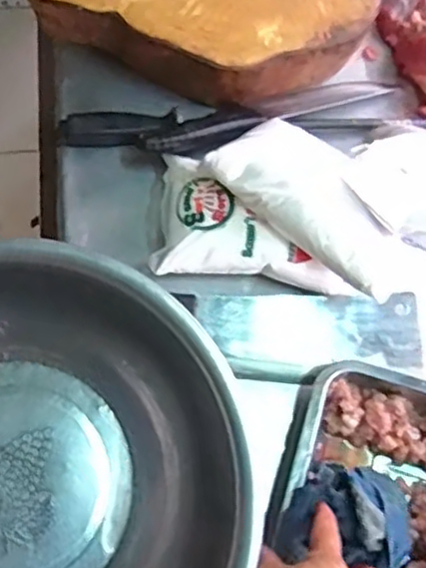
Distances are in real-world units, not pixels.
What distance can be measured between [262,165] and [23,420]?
33.0 cm

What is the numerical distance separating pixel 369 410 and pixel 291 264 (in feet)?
0.504

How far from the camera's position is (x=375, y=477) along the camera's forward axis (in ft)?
2.073

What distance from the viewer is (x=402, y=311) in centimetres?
70.6

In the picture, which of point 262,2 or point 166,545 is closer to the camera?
point 166,545

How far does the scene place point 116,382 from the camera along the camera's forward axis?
0.636 meters

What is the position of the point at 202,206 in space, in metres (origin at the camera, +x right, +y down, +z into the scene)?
(-0.013, -0.079, 0.671)

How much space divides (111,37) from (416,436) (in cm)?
50.3

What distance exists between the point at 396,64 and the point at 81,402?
20.98 inches

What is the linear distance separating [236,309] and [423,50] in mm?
379

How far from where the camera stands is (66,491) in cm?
61.8

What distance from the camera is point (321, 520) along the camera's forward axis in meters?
0.567

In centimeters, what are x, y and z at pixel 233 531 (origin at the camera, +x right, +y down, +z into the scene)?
(1.3, 18.8, 53.7)

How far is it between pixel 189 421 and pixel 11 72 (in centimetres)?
107.1

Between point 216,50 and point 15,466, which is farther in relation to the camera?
point 216,50

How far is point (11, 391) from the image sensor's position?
0.621 m

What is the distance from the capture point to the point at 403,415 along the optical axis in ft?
2.167

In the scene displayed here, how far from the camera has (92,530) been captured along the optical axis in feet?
2.018

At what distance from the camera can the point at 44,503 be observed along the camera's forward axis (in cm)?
61.1

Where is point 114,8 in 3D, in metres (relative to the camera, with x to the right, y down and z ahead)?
(-0.103, -0.288, 0.675)

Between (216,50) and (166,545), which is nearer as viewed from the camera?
(166,545)
